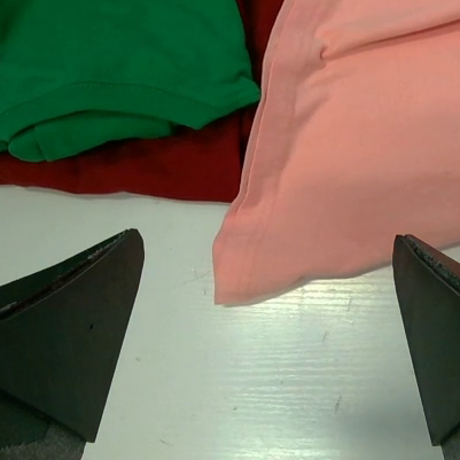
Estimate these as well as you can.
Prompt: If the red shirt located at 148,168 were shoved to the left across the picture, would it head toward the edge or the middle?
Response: The edge

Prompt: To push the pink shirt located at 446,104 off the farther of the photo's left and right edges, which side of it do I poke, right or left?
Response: Right

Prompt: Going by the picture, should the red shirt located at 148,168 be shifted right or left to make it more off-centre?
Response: Left

